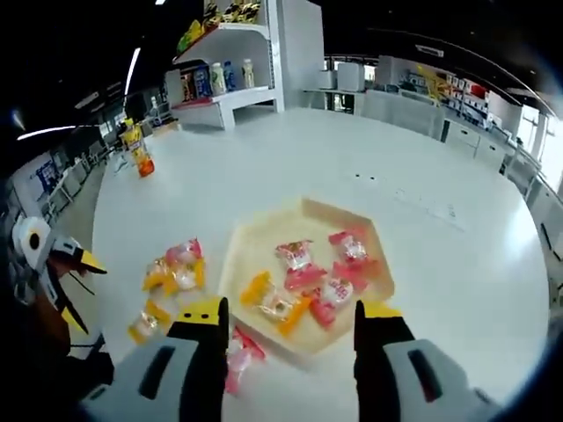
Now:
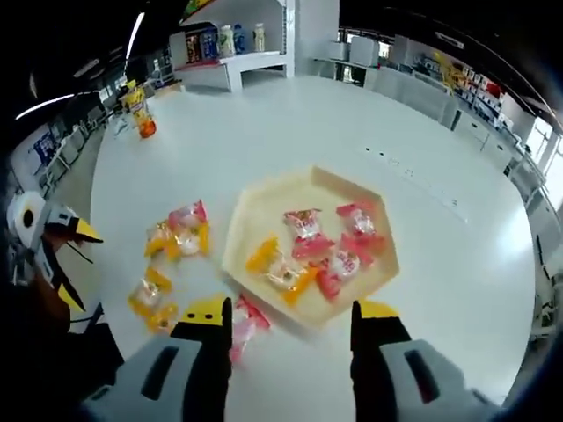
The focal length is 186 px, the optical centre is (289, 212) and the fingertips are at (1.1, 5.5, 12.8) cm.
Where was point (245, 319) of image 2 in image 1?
[240, 349]
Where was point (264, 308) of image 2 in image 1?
[259, 339]
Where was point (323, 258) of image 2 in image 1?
[315, 287]
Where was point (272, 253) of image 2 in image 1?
[264, 286]
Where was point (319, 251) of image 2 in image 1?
[311, 281]
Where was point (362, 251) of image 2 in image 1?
[355, 277]
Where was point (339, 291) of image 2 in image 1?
[333, 318]
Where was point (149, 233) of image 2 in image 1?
[148, 268]
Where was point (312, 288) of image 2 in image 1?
[306, 318]
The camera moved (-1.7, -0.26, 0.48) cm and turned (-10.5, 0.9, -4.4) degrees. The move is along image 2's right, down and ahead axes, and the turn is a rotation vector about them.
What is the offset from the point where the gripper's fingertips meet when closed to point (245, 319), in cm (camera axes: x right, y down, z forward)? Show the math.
Match in image 1: (240, 349)
Lens distortion: too large to triangulate
Depth ≈ 15.9 cm
Right of the camera ≈ -4.4 cm
Down from the camera ≈ 10.7 cm
Offset = (right, down, depth) − fingertips = (-4.4, 10.7, 15.9) − (1.1, 5.5, 12.8) = (-5.5, 5.2, 3.1) cm
Between the fingers? no
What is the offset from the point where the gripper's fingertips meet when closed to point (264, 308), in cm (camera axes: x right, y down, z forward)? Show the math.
Match in image 1: (259, 339)
Lens distortion: too large to triangulate
Depth ≈ 18.4 cm
Right of the camera ≈ -2.8 cm
Down from the camera ≈ 10.6 cm
Offset = (right, down, depth) − fingertips = (-2.8, 10.6, 18.4) − (1.1, 5.5, 12.8) = (-3.9, 5.1, 5.6) cm
Between the fingers? no
